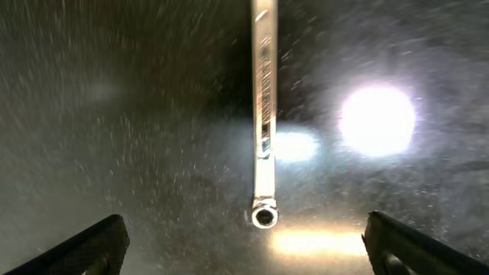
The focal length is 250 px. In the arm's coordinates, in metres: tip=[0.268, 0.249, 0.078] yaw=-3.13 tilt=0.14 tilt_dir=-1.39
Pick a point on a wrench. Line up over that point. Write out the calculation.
Wrench: at (262, 115)
Where the gripper would land: (249, 158)
Offset right in the picture ≈ 0.007 m
Offset up in the picture ≈ 0.029 m
Picture right, in the arm's axes = (cos(yaw), sin(yaw)) = (cos(-3.13), sin(-3.13)) = (-1.000, -0.012)
Picture up, in the arm's axes = (-sin(yaw), cos(yaw)) = (0.012, -1.000)
Move = offset right × picture right + offset up × picture up = 0.007 × (-1.000, -0.012) + 0.029 × (0.012, -1.000) = (-0.007, -0.029) m
Goal = tip + move = (0.268, 0.249) + (-0.007, -0.029) = (0.261, 0.220) m
Length of the move = √((-0.007)² + (-0.029)²) = 0.030 m
Lined up before moving (within 0.02 m)? 0.030 ≥ 0.02, so no
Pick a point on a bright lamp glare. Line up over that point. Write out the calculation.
Bright lamp glare: at (376, 121)
Where the gripper would land: (249, 158)
Offset right in the picture ≈ 0.075 m
Offset up in the picture ≈ 0.027 m
Picture right, in the arm's axes = (cos(yaw), sin(yaw)) = (cos(-3.13), sin(-3.13)) = (-1.000, -0.012)
Picture up, in the arm's axes = (-sin(yaw), cos(yaw)) = (0.012, -1.000)
Move = offset right × picture right + offset up × picture up = 0.075 × (-1.000, -0.012) + 0.027 × (0.012, -1.000) = (-0.075, -0.028) m
Goal = tip + move = (0.268, 0.249) + (-0.075, -0.028) = (0.193, 0.221) m
Length of the move = √((-0.075)² + (-0.028)²) = 0.080 m
Lined up before moving (within 0.02 m)? 0.080 ≥ 0.02, so no
